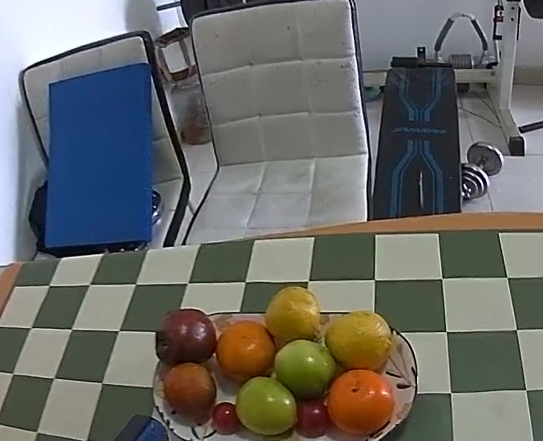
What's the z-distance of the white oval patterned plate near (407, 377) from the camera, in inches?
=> It's 17.8 inches away.
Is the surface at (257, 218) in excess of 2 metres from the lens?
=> no
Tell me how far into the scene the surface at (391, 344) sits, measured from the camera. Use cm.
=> Around 45.9 centimetres.
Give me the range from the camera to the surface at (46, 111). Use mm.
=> The camera is 1261 millimetres from the surface at (46, 111).
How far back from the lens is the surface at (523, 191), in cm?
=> Estimated at 164.2 centimetres.
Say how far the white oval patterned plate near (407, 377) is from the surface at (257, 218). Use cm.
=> Around 74.0 centimetres, point to point.
